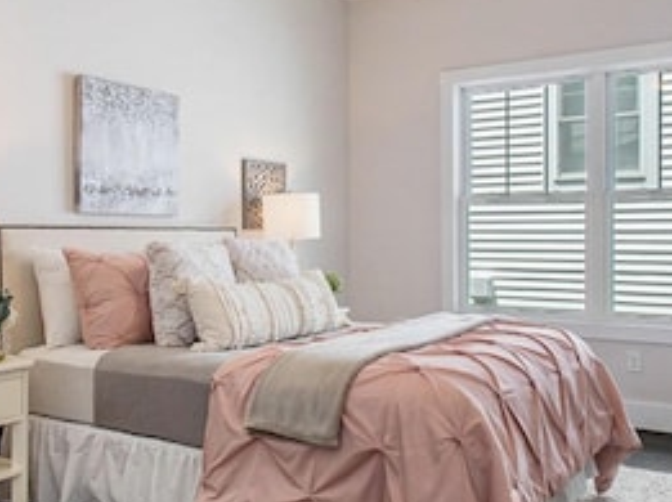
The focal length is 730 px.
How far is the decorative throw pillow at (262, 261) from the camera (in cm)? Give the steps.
Endpoints: (229, 258), (296, 258)
Physical size ≈ 32.9 cm
Size in pixels = 296 − 229 = 67 px
Depth = focal length × physical size ÷ size in pixels = 730 × 32.9 ÷ 67 = 358.5 cm
